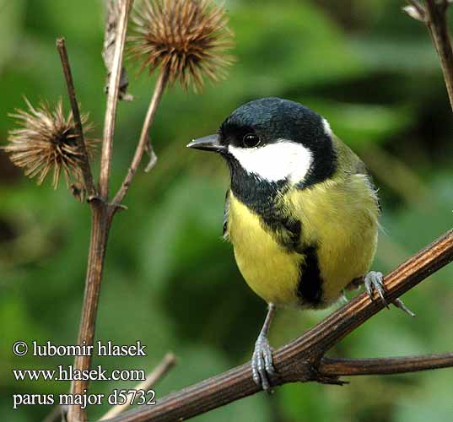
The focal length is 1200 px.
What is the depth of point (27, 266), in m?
0.543
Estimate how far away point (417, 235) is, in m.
0.509
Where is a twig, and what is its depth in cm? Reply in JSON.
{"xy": [76, 119], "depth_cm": 33.7}
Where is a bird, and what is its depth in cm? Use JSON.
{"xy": [296, 211], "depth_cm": 42.9}
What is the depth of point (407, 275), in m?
0.349
